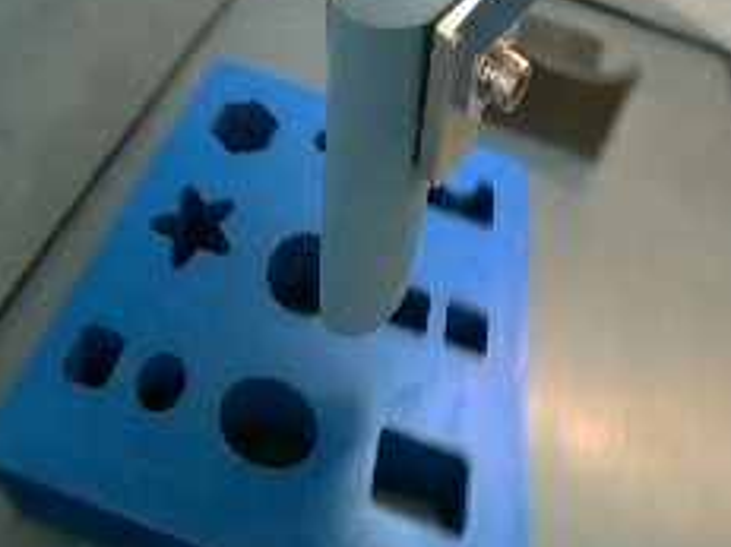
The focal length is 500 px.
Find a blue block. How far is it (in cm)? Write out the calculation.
Pixel: (188, 409)
Opposite edges: (83, 279), (522, 431)
Apparent span = √((522 - 83)² + (431 - 279)²) = 465 px
True span ≈ 22.4 cm
Depth = focal length × true span / apparent span = 500 × 22.4 / 465 = 24.1 cm
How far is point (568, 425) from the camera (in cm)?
29.7
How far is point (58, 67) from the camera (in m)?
0.330
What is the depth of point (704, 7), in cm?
6.3
